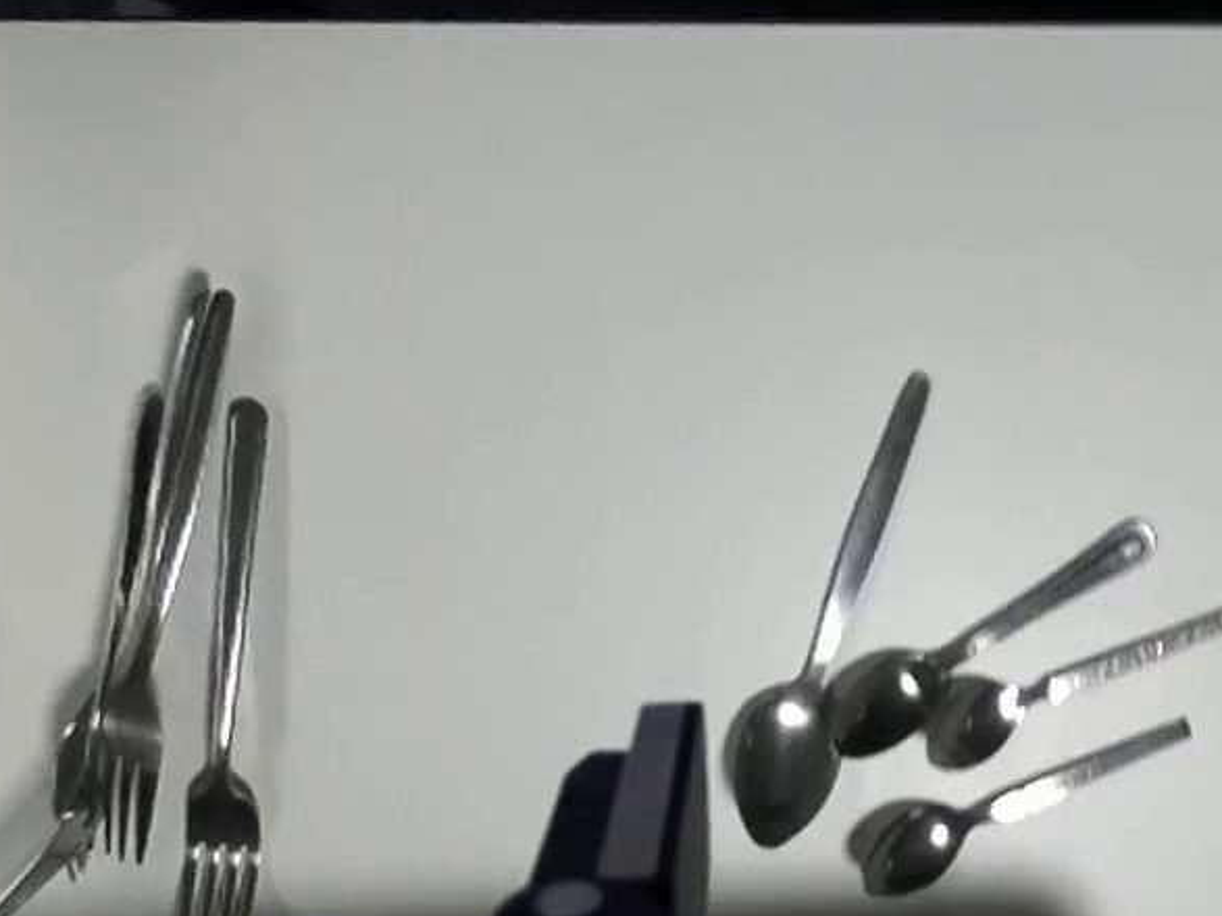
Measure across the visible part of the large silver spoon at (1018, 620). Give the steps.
Physical span ≈ 12.5 cm
Endpoints: (834, 726), (1154, 543)
Span in the image = √((1154 − 834)² + (726 − 543)²) = 369 px
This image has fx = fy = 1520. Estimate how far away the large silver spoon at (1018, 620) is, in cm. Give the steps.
Depth = focal length × physical span ÷ span in the image = 1520 × 12.5 ÷ 369 = 51.5 cm
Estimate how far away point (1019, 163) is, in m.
0.486
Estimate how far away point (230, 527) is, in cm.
48.4
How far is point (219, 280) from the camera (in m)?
0.469
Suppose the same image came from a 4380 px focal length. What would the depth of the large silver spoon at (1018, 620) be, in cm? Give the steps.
Depth = focal length × physical span ÷ span in the image = 4380 × 12.5 ÷ 369 = 148.4 cm
